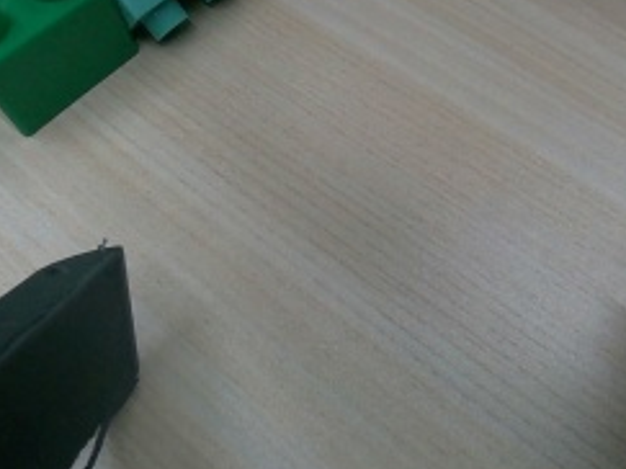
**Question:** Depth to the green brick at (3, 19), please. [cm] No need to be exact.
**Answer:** 11 centimetres

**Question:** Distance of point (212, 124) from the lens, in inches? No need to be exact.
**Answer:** 5 inches

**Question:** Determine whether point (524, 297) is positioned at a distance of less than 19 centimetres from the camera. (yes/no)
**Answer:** yes

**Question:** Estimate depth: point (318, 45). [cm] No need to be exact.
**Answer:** 13 centimetres

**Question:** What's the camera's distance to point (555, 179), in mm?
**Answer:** 111 millimetres

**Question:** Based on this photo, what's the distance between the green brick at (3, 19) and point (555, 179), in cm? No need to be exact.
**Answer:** 11 centimetres

